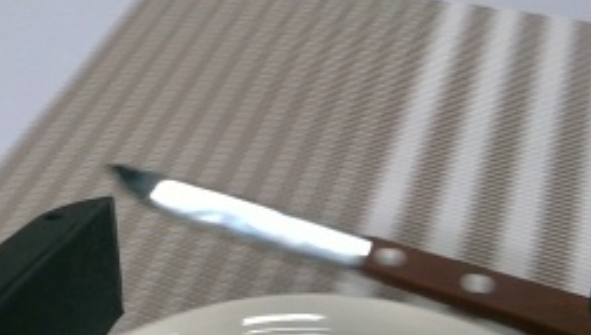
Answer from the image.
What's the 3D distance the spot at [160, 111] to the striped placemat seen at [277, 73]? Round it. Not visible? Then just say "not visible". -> ~0.05 metres
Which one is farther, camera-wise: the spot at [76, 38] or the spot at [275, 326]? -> the spot at [76, 38]
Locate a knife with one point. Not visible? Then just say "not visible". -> [277, 223]
